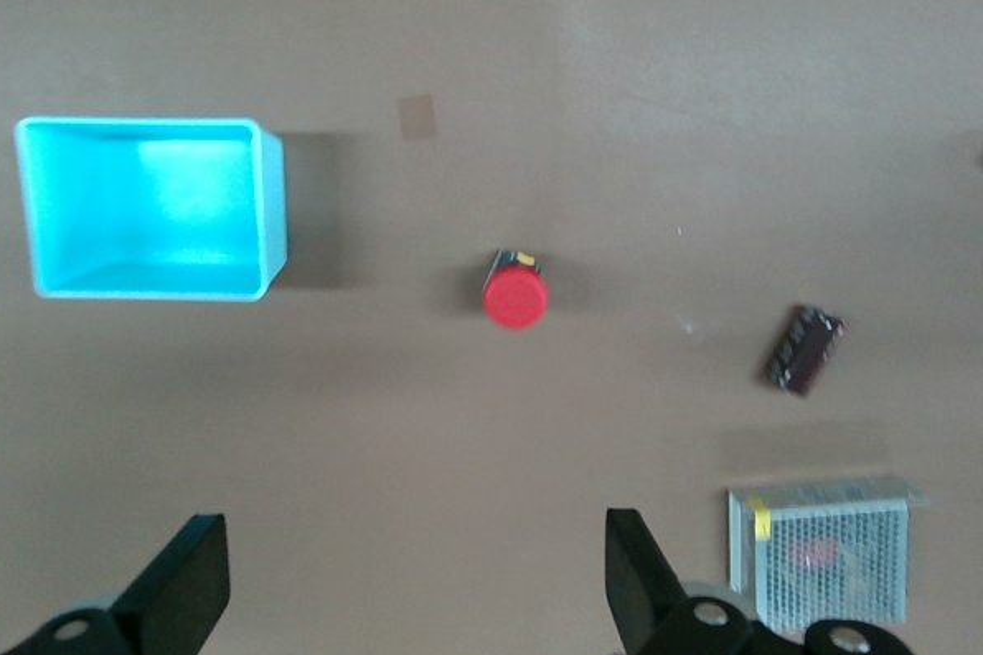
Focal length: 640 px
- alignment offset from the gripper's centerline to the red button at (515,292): Right 4 centimetres, then up 4 centimetres.
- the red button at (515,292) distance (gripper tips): 23 centimetres.
